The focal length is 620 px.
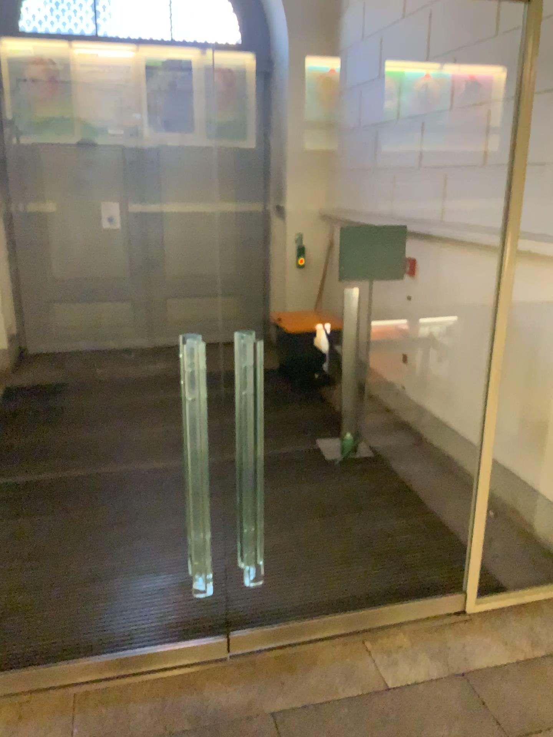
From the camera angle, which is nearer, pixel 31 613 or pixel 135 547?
pixel 31 613

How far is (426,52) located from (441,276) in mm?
1728

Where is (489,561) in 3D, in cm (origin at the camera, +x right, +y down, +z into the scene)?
(125, 117, 360)

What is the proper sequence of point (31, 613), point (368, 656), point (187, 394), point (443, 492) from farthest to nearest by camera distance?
1. point (443, 492)
2. point (31, 613)
3. point (368, 656)
4. point (187, 394)

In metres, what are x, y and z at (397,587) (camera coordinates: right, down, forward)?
(0.67, 1.24, 3.38)

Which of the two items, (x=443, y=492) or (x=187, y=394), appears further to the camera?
(x=443, y=492)

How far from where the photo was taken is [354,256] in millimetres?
4637

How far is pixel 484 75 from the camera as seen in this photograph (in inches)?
161

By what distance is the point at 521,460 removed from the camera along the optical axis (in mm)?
3963

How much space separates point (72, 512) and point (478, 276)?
10.5ft

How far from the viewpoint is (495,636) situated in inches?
119

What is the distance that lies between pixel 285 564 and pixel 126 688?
1.15 meters

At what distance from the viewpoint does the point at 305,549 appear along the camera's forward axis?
12.2 feet

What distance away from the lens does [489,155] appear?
13.4 ft

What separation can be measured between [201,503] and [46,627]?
3.71 feet

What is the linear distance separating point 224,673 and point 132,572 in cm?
94

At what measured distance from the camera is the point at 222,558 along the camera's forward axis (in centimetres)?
281

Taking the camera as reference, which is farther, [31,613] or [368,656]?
[31,613]

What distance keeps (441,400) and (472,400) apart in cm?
40

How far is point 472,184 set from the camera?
427 centimetres

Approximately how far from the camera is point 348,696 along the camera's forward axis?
2.68 m

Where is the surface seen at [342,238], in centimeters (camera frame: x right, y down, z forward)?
(51, -92, 470)

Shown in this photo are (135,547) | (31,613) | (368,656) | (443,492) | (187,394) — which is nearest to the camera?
(187,394)
